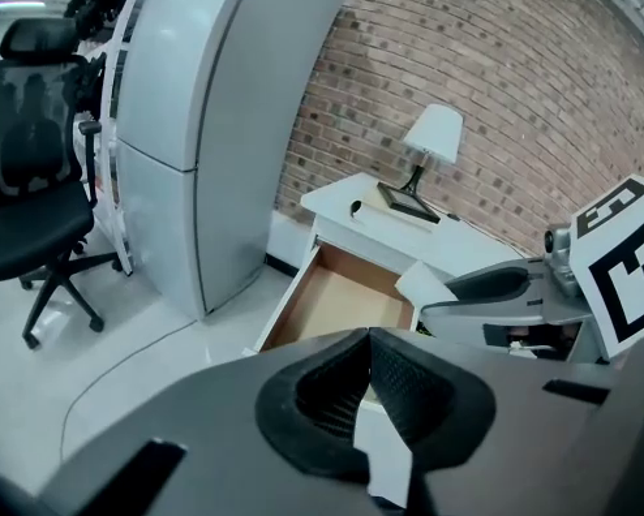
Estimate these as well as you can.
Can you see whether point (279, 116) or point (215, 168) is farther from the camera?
Point (279, 116).
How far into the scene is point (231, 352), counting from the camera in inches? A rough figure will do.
32 inches.
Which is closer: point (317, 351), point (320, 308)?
Point (317, 351).
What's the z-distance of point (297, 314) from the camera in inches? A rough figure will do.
20 inches.
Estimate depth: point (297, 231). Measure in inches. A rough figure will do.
44 inches.
